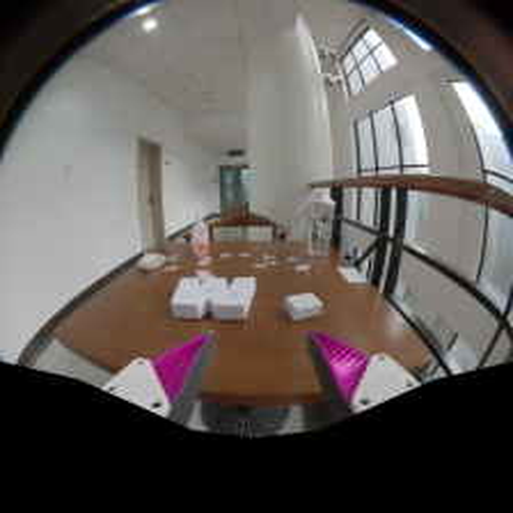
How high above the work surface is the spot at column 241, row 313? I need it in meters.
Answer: 0.017
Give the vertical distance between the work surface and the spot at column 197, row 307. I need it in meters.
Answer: 0.028
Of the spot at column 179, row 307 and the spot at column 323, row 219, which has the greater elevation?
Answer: spot at column 323, row 219
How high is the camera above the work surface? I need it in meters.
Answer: 0.209
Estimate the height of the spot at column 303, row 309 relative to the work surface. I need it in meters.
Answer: 0.020
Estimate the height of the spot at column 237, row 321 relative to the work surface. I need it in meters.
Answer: 0.000
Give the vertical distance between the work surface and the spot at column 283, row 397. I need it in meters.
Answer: 0.000
